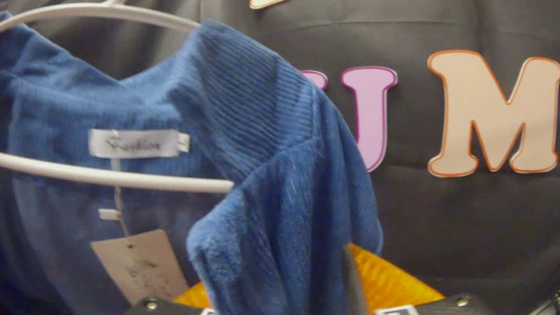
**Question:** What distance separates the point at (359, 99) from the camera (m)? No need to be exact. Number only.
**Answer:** 0.48

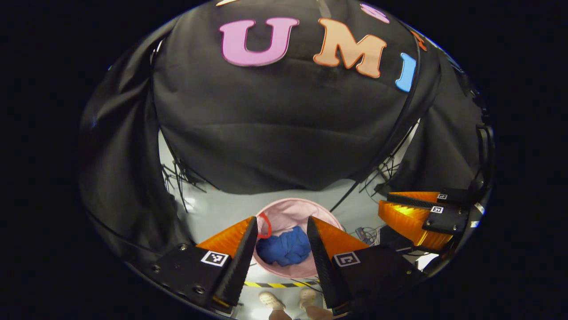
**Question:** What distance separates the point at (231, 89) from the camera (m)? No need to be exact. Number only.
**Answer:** 0.44

